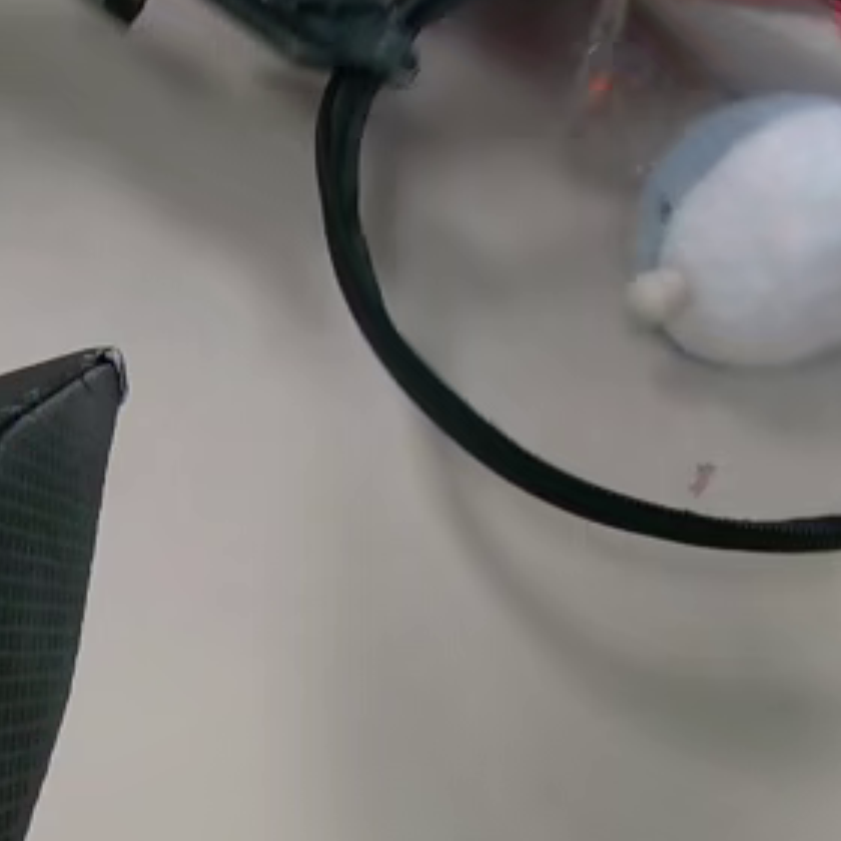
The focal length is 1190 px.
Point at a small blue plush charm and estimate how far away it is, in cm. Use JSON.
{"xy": [779, 253], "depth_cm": 30.9}
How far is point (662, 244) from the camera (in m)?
0.337
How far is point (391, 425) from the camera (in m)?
0.303
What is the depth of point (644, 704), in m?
0.260
